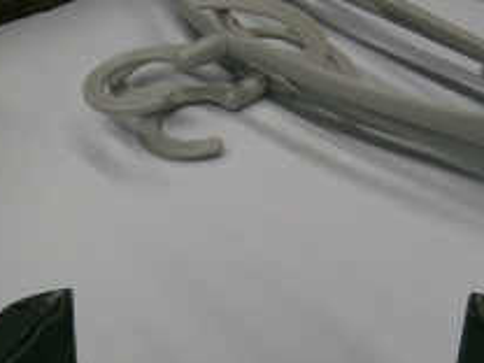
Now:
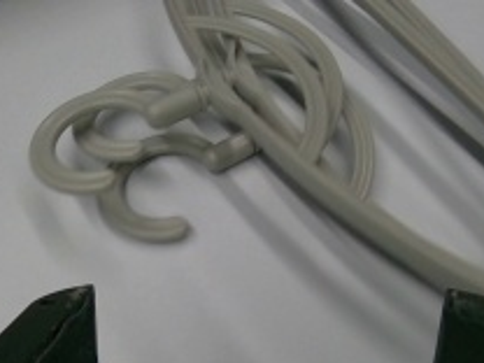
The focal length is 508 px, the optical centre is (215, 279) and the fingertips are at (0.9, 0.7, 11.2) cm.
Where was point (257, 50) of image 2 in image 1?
[253, 24]
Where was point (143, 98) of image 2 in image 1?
[172, 50]
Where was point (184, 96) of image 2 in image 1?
[207, 42]
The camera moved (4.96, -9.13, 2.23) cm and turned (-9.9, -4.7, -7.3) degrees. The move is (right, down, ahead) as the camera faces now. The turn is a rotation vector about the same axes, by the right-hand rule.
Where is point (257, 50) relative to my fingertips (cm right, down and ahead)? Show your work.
Match in image 1: (253, 24)
Lens distortion: small
Corrected for the turn = (253, 24) rotated by (9.9, 4.7, 7.3) degrees = (344, -91)
Parallax in y = -91 - 50 = -141 px
Pixels from centre = -91 - 279 = -370 px
Depth = (focal length × move down - pixels from centre × move ahead) / parallax = (508 × (-9.13) - (-370) × 2.23) / (-141) = (-4638.04 - (-825.1)) / (-141) = -3812.94 / (-141) = 27.0 cm
Right of the camera = (x - centre x) × depth / focal length = (257 - 215) × 27.0 / 508 = 2.2 cm
Down from the camera = (y - centre y) × depth / focal length = (50 - 279) × 27.0 / 508 = -12.2 cm
From the fingertips = (right, down, depth) - fingertips = (2.2, -12.2, 27.0) - (0.9, 0.7, 11.2) = (1.3, -12.9, 15.8) cm
Would closing now pinch that exact spot? no
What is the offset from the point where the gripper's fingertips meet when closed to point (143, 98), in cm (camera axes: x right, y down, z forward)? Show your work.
Match in image 1: (172, 50)
Lens distortion: small
Corrected for the turn = (172, 50) rotated by (9.9, 4.7, 7.3) degrees = (250, -67)
Parallax in y = -67 - 98 = -165 px
Pixels from centre = -67 - 279 = -346 px
Depth = (focal length × move down - pixels from centre × move ahead) / parallax = (508 × (-9.13) - (-346) × 2.23) / (-165) = (-4638.04 - (-771.58)) / (-165) = -3866.46 / (-165) = 23.4 cm
Right of the camera = (x - centre x) × depth / focal length = (143 - 215) × 23.4 / 508 = -3.3 cm
Down from the camera = (y - centre y) × depth / focal length = (98 - 279) × 23.4 / 508 = -8.3 cm
From the fingertips = (right, down, depth) - fingertips = (-3.3, -8.3, 23.4) - (0.9, 0.7, 11.2) = (-4.2, -9.0, 12.2) cm
Would closing now pinch that exact spot? no
